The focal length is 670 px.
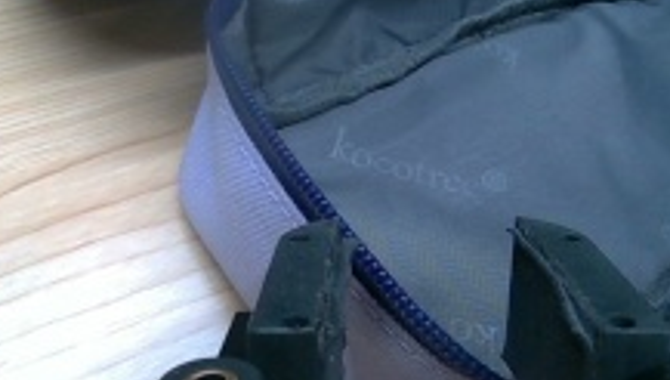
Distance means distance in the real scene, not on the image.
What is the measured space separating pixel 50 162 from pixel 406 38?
0.323 feet

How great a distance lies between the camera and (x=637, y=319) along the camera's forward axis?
72 mm

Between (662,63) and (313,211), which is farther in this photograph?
(662,63)

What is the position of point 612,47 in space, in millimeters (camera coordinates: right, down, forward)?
(85, -43, 205)

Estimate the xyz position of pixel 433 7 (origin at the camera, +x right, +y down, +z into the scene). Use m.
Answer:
(0.028, -0.052, 0.195)

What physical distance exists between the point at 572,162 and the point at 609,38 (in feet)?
0.17

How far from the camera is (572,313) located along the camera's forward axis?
7.7cm

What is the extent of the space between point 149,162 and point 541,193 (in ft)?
0.32

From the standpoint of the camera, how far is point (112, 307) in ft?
0.46

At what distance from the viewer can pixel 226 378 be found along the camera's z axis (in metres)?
0.07

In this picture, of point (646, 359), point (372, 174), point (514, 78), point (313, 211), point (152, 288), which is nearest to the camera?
point (646, 359)

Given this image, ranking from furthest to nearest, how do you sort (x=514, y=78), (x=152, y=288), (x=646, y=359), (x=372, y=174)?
(x=514, y=78)
(x=372, y=174)
(x=152, y=288)
(x=646, y=359)

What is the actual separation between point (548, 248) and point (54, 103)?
0.13 meters

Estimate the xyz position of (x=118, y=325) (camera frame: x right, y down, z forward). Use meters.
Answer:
(-0.044, 0.028, 0.136)

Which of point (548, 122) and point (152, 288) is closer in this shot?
point (152, 288)

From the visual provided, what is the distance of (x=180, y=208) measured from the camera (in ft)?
0.51

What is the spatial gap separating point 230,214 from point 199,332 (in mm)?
30

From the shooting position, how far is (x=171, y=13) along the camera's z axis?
199mm

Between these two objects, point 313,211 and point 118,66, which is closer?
point 313,211

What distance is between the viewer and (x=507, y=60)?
0.641 feet

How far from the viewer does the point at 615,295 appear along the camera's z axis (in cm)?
7.7

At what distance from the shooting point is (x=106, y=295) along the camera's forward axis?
0.460 feet

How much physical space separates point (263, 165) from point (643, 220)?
0.366 feet
